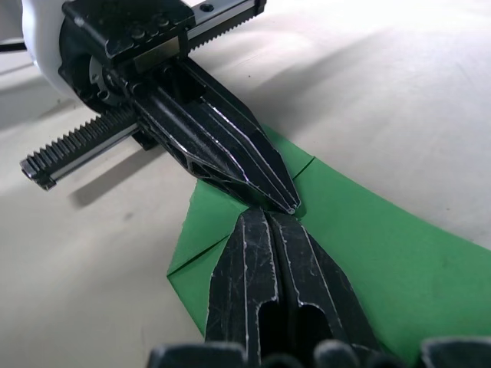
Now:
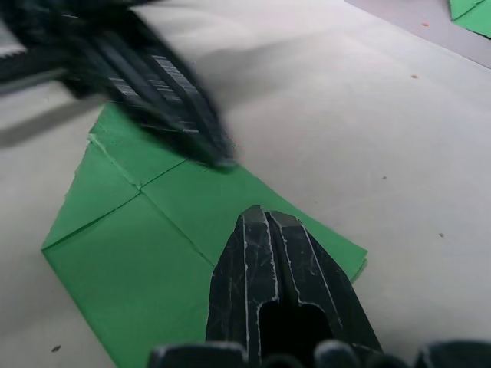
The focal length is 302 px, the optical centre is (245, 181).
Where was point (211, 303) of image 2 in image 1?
on the gripper
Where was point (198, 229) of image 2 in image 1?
hidden
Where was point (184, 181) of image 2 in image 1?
hidden
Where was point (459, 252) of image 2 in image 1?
out of view
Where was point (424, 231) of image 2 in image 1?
out of view
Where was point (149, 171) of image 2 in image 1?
hidden
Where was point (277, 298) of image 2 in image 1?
on the gripper
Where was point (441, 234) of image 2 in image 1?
out of view
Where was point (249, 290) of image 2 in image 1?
on the gripper
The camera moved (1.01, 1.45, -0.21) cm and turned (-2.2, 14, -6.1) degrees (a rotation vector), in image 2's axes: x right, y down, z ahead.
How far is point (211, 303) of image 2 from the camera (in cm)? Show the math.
Same point in image 1: it moves with the camera, so can't triangulate
Estimated depth ~ 6.5 cm
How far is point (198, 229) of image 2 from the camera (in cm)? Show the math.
Same point in image 1: hidden, so can't triangulate
Estimated depth ~ 10.1 cm
